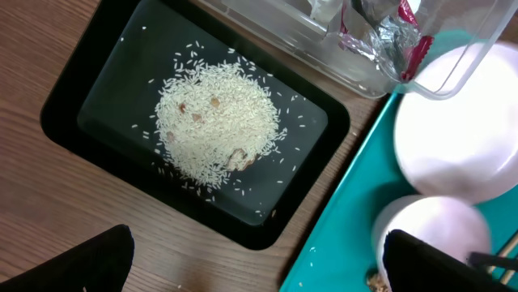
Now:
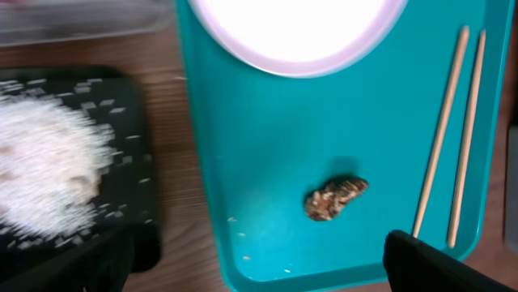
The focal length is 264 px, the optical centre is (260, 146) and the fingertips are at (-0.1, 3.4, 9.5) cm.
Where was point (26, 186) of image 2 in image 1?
[204, 132]
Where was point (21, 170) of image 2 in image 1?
[209, 120]
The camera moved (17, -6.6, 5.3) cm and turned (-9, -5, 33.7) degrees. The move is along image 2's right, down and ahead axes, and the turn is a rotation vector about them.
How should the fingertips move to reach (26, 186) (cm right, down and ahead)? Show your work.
In image 1: (204, 132)
Lens distortion: small
With the camera's turn undone = (204, 132) rotated by (9, 5, -33.7) degrees = (216, 120)
Disparity in x = 216 - 26 = 190 px
Pixels from centre = 216 - 260 = -44 px
Depth = (focal length × move right - pixels from centre × move ahead) / disparity = (264 × 17 - (-44) × 5.3) / 190 = (4488 - (-233.2)) / 190 = 4721.2 / 190 = 24.8 cm
Right of the camera ≈ -22.3 cm
Down from the camera ≈ 3.8 cm
From the fingertips = (right, down, depth) - fingertips = (-22.3, 3.8, 24.8) - (-0.1, 3.4, 9.5) = (-22.2, 0.4, 15.3) cm
Would the fingertips close on that exact spot? no
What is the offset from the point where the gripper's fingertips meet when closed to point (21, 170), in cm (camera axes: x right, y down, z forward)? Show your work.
In image 1: (209, 120)
Lens distortion: small
With the camera's turn undone = (209, 120) rotated by (9, 5, -33.7) degrees = (213, 107)
Disparity in x = 213 - 21 = 192 px
Pixels from centre = 213 - 260 = -47 px
Depth = (focal length × move right - pixels from centre × move ahead) / disparity = (264 × 17 - (-47) × 5.3) / 192 = (4488 - (-249.1)) / 192 = 4737.1 / 192 = 24.7 cm
Right of the camera ≈ -22.7 cm
Down from the camera ≈ 2.3 cm
From the fingertips = (right, down, depth) - fingertips = (-22.7, 2.3, 24.7) - (-0.1, 3.4, 9.5) = (-22.6, -1.1, 15.2) cm
Would the fingertips close on that exact spot? no
